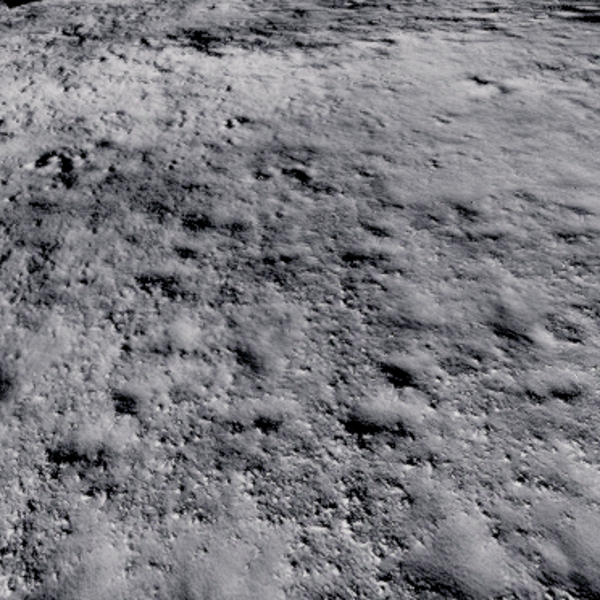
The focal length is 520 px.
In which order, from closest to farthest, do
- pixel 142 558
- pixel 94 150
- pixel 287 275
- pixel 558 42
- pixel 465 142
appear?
pixel 142 558, pixel 287 275, pixel 465 142, pixel 94 150, pixel 558 42

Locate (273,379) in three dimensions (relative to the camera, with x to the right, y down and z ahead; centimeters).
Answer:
(-36, 122, 790)

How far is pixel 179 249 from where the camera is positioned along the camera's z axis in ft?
37.8

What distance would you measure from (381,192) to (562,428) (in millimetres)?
7297

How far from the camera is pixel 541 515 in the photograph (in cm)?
542

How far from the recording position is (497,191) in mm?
11201

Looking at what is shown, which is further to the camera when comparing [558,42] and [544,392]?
[558,42]

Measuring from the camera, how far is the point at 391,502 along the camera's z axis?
5935mm

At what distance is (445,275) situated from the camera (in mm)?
9152

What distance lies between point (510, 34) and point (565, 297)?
58.9ft

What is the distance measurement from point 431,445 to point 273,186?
8604 mm

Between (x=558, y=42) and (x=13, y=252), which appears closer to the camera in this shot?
(x=13, y=252)

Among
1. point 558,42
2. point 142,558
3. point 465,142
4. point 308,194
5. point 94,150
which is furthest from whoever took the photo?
point 558,42

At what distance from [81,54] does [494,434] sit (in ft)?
102

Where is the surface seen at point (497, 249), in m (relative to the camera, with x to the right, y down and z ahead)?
(3.80, -0.97, 9.49)

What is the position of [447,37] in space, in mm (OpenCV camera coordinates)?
(6553, -11462, 22292)

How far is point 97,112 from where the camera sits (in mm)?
20703

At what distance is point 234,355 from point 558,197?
7.58 m

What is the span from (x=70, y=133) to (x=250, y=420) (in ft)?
51.2

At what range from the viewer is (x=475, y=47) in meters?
20.5

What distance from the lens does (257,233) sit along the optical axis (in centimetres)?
1151

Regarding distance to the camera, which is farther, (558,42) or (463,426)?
(558,42)

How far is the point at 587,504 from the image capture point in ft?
17.7
